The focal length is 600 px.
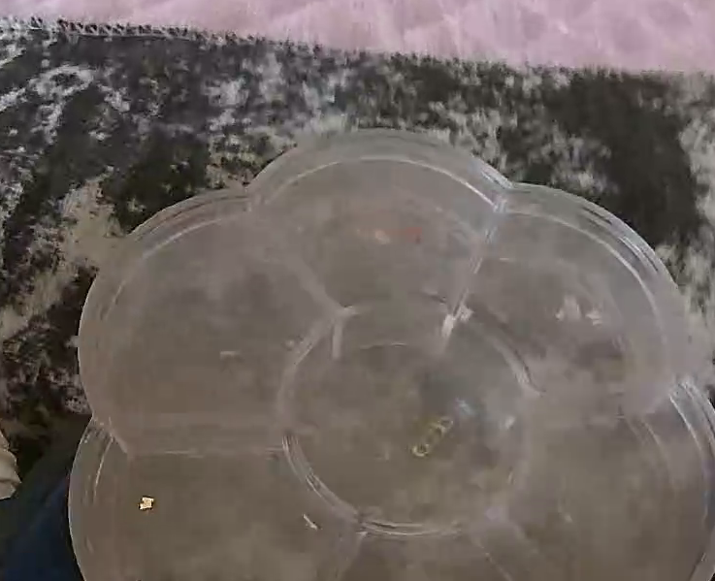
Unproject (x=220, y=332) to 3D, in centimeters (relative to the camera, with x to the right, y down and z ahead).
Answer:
(-2.1, 0.7, 9.6)

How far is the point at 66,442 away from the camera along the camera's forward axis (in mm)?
91

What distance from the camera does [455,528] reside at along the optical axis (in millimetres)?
84

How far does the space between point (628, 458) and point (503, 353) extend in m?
0.03

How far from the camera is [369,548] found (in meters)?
0.08

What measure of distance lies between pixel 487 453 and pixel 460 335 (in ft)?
0.06

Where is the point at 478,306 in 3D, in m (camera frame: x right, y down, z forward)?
(0.019, 0.003, 0.096)

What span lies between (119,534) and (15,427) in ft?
0.11

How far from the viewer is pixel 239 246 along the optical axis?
0.10 m

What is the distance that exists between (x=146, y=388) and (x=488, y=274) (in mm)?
57

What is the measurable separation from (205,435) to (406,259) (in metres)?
0.04

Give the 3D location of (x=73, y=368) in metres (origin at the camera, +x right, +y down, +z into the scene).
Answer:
(-0.052, 0.015, 0.105)

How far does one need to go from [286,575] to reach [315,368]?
0.03m

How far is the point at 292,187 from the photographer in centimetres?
10.3

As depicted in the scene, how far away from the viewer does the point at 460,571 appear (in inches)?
3.21

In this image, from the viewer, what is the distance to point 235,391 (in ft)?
0.30

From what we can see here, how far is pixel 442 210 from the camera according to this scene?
10.0cm

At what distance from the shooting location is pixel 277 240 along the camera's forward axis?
0.10 metres
